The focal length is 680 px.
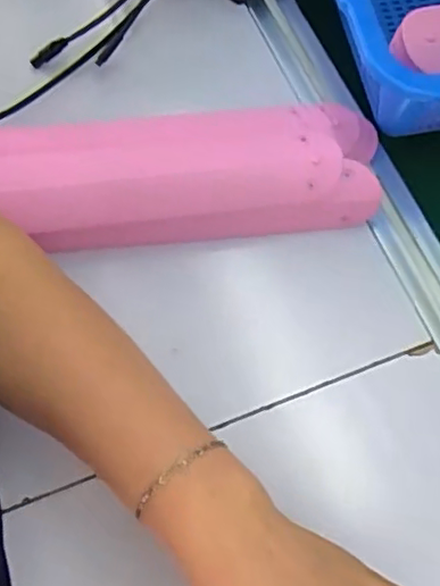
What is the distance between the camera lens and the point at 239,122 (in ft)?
1.546

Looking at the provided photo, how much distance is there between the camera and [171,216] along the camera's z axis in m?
0.444

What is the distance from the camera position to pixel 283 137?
447 mm

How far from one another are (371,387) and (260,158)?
0.161m

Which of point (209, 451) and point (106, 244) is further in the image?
point (106, 244)

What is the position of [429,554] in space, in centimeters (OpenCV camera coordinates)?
(11.7, 14.5, 40.7)

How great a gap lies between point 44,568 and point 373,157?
0.340 metres

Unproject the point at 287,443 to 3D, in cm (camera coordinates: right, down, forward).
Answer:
(4.0, 9.0, 43.0)

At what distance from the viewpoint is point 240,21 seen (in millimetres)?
546

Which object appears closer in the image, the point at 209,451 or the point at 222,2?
the point at 209,451

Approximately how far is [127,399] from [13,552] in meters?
0.143

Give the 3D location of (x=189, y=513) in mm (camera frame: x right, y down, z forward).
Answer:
(-14, 96, 313)

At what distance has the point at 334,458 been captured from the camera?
1.398 feet

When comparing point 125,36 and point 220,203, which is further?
point 125,36

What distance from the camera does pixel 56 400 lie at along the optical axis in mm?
342

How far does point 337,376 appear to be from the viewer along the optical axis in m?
0.440

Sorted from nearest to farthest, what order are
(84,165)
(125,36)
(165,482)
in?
(165,482) < (84,165) < (125,36)

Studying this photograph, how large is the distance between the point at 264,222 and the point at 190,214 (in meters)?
0.052

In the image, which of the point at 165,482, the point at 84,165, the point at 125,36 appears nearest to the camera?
the point at 165,482

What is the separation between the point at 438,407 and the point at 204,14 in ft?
1.159

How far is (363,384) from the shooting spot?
0.438 meters

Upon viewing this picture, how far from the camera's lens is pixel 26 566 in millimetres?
410
